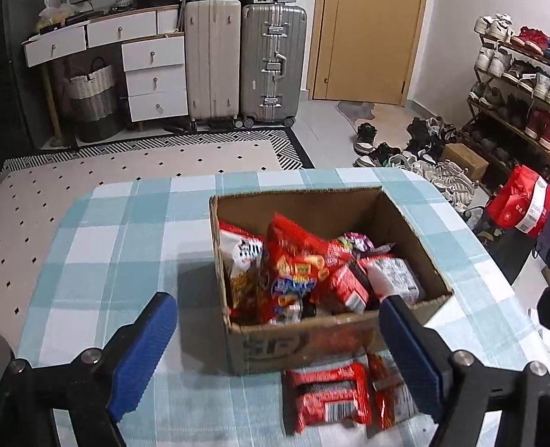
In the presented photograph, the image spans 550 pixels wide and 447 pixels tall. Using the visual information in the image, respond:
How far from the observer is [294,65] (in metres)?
1.537

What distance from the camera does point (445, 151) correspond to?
59.44 inches

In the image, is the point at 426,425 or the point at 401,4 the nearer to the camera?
the point at 426,425

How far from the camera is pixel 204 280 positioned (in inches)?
13.53

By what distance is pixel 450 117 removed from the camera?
6.715 ft

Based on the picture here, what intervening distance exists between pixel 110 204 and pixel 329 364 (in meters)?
0.412

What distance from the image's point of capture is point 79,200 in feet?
1.417

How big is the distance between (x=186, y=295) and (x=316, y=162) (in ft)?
4.166

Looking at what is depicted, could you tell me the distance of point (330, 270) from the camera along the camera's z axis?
24.7 centimetres

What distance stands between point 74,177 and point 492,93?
8.202ft

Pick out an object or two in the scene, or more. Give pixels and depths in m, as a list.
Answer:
- tablecloth [105,251]: 0.358 m

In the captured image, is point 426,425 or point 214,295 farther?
point 214,295

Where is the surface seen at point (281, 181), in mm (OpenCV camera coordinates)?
(11, -75, 511)

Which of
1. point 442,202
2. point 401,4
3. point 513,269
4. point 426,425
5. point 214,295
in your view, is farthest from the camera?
point 401,4

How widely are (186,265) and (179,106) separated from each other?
148.3 centimetres

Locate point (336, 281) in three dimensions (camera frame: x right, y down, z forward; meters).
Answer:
(0.053, 0.051, 0.248)

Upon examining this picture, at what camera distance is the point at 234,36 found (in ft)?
4.465

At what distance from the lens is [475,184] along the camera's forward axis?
4.542ft
